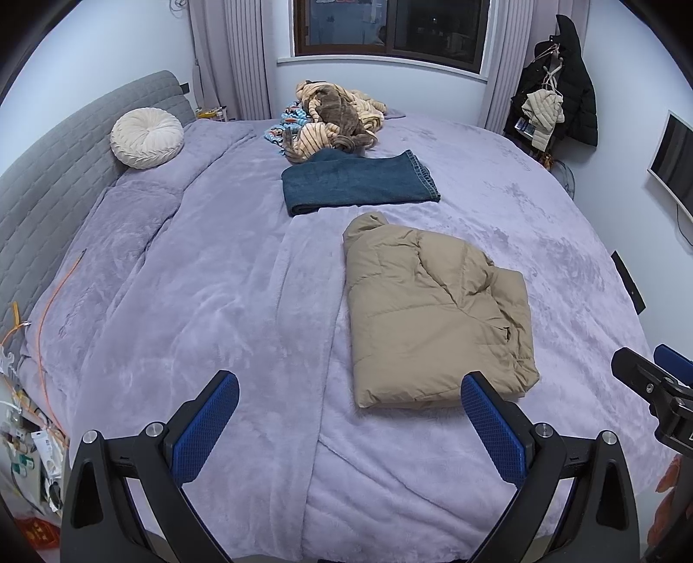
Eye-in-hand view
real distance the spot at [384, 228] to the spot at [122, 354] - 56.8 centimetres
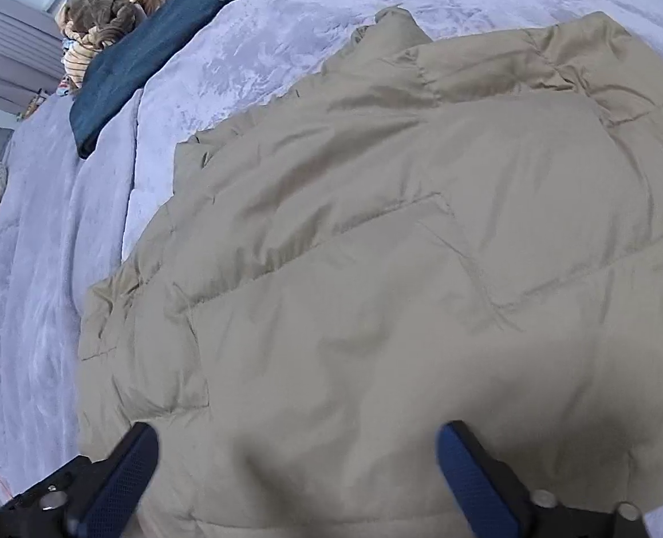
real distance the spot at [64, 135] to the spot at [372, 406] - 89.9 centimetres
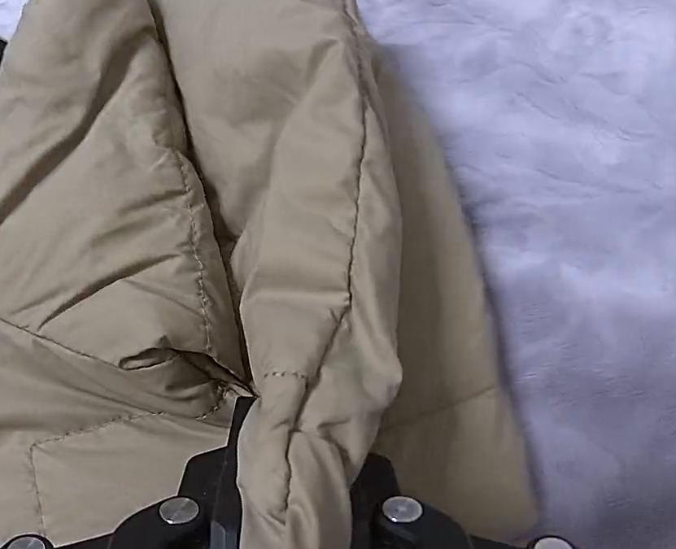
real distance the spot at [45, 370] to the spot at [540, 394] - 18.2 centimetres
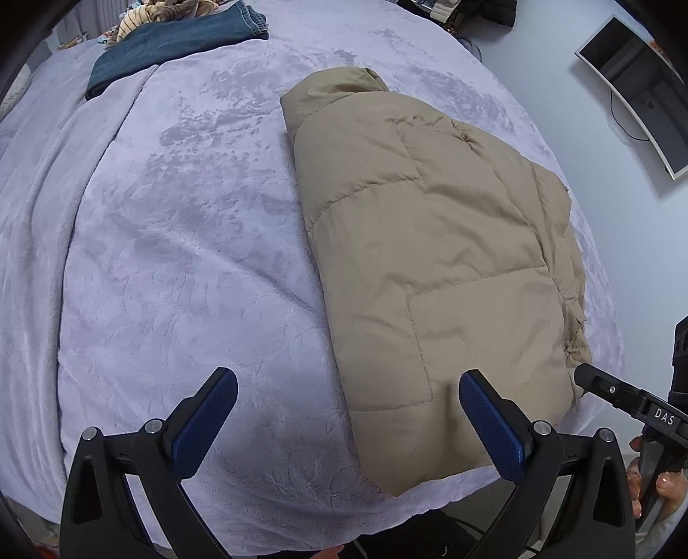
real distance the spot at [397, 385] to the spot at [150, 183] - 31.2 centimetres
